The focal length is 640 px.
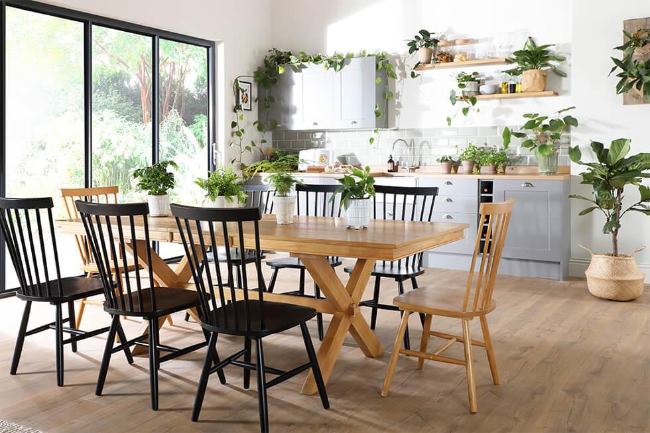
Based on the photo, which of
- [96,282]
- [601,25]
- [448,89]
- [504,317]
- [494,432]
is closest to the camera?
[494,432]

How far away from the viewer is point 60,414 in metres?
2.76

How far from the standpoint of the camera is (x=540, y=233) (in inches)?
227

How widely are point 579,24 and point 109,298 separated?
4.71 meters

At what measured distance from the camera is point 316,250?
9.50 ft

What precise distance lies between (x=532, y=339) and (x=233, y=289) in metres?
2.13

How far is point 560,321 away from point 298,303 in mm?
2048

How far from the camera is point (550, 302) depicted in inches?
194

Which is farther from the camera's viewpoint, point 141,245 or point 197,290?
point 141,245

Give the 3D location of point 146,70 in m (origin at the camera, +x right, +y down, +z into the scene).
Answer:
(-1.71, -1.40, 6.16)

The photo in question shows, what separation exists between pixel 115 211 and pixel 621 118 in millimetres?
4558

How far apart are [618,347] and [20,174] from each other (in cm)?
442

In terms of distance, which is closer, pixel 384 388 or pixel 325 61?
pixel 384 388

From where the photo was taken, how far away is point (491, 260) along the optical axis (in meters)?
3.04

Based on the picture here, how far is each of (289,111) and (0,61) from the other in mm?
3239

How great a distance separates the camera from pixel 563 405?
112 inches

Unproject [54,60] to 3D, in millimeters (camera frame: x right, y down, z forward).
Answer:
(-2210, -1280, 5266)

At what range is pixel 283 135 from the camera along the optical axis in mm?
7730

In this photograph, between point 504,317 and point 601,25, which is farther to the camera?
point 601,25

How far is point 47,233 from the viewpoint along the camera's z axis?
17.6ft

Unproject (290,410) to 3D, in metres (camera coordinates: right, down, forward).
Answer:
(-0.15, 0.84, 2.80)

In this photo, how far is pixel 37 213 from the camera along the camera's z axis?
9.78ft

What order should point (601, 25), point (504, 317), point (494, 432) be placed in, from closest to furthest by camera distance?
point (494, 432), point (504, 317), point (601, 25)
